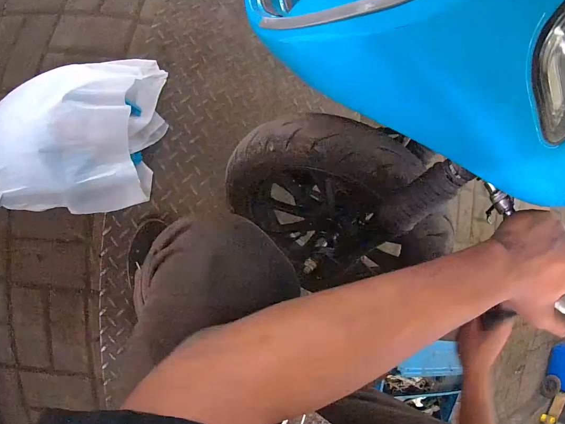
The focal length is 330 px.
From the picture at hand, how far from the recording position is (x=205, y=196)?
698 millimetres

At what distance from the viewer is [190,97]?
0.665 meters

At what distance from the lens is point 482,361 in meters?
0.345

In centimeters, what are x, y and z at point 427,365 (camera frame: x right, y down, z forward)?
(40.8, 43.3, 77.5)

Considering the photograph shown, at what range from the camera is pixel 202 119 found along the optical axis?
686mm

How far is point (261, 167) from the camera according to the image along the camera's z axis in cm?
50.9

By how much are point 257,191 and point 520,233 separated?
42.5 cm

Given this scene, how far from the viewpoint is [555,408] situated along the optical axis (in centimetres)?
129.2

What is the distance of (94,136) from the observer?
43.7 cm

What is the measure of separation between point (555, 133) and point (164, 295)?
0.290 m

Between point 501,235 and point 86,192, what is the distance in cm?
60.0

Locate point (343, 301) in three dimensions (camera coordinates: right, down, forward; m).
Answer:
(0.037, 0.055, 0.191)

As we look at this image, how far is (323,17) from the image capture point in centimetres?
20.3

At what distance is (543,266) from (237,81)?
69.6 centimetres

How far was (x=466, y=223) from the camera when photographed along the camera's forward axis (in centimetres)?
50.9

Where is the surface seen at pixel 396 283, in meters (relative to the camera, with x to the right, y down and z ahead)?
(0.076, 0.047, 0.204)
